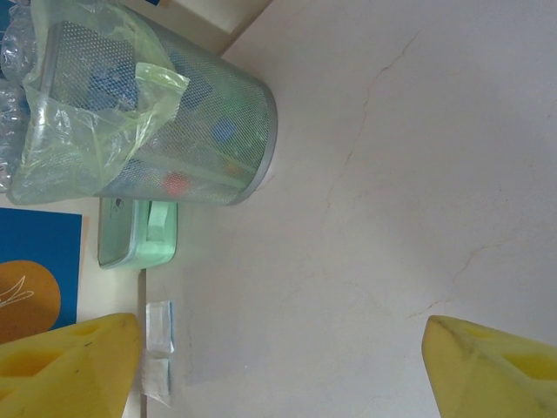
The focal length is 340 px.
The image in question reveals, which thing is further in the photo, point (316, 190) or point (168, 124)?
point (316, 190)

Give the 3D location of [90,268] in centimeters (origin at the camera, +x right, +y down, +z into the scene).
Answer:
(-42.0, 13.5, 76.7)

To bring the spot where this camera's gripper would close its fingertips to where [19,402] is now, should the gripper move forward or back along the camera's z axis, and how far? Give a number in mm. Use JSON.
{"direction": "back", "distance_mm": 40}

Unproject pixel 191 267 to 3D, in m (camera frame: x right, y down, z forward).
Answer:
(-0.157, 0.108, 0.631)

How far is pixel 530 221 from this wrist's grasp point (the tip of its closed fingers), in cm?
24.8

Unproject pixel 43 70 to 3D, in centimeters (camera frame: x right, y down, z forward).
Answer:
(-19.2, -11.4, 27.8)

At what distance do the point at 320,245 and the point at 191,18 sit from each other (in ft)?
1.530

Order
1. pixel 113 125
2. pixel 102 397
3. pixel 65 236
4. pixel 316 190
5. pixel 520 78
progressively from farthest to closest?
1. pixel 65 236
2. pixel 316 190
3. pixel 113 125
4. pixel 520 78
5. pixel 102 397

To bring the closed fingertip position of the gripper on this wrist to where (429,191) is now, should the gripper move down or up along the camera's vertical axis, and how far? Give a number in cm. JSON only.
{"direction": "up", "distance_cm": 5.0}

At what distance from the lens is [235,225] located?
539 mm

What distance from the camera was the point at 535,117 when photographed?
25.9 cm

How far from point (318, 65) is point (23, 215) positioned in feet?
2.207

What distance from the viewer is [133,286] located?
82.0 centimetres

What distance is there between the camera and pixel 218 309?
55.1 centimetres

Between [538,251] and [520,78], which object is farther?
[520,78]

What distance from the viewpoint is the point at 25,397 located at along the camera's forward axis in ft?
0.181

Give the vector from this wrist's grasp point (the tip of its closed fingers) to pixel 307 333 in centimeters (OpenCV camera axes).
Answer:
(3.5, 11.3, 30.9)

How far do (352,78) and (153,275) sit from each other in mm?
592

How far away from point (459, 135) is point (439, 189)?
1.97 inches

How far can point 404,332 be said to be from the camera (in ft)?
1.037

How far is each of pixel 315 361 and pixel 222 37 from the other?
1.886 ft

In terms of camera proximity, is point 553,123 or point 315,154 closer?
point 553,123

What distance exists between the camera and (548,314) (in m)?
0.239

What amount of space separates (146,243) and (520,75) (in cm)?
60.2

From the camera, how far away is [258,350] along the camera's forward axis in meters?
0.464

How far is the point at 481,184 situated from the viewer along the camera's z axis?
28.1 cm

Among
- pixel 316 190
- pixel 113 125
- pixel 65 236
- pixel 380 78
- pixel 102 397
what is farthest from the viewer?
pixel 65 236
